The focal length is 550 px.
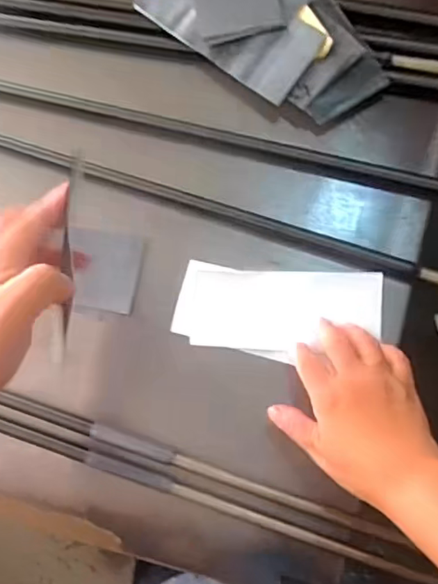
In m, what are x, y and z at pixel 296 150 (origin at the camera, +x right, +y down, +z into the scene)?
(0.070, -0.122, 0.517)

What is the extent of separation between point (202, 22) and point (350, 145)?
16.5 cm

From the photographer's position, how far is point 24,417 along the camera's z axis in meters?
0.434

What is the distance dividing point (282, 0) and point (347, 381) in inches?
12.98

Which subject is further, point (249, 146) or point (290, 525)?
point (249, 146)

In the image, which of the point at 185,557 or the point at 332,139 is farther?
the point at 332,139

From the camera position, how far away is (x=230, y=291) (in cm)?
48.0

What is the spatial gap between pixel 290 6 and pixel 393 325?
28.3 centimetres

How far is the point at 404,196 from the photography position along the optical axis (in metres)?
0.483

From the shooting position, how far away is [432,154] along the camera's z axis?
49.0cm

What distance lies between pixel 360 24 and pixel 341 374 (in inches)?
11.87

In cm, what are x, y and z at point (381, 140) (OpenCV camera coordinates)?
(14.1, -12.7, 50.3)

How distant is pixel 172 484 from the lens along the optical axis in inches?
17.37

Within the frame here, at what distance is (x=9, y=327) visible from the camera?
31.3 cm

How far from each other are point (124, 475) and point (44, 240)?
20.9 cm

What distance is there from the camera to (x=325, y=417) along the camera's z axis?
0.388 m

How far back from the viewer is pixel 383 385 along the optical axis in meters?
0.390

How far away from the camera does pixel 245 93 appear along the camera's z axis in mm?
518

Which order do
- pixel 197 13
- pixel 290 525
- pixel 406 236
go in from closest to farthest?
pixel 290 525
pixel 406 236
pixel 197 13

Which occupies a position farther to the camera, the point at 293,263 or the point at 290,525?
the point at 293,263

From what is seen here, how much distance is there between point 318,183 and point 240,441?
0.846ft

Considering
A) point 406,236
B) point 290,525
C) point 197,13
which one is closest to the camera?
point 290,525

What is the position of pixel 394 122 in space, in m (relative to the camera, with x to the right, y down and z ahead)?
(0.152, -0.142, 0.503)
